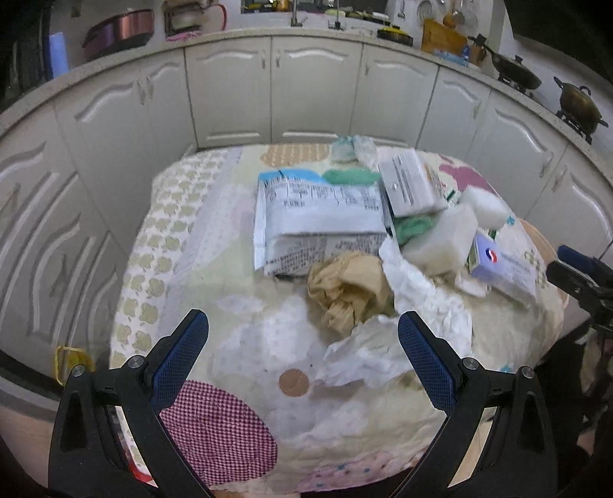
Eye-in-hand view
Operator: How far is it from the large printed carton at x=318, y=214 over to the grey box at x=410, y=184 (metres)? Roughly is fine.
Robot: 0.08 metres
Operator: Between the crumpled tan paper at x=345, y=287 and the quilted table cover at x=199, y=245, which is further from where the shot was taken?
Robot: the quilted table cover
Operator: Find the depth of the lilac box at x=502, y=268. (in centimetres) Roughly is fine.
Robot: 18 centimetres
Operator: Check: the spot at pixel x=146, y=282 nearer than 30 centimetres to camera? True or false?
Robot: true
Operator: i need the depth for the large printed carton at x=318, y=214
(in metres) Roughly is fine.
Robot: 0.17 metres
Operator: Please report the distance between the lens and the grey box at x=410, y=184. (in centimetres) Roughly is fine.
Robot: 17 centimetres
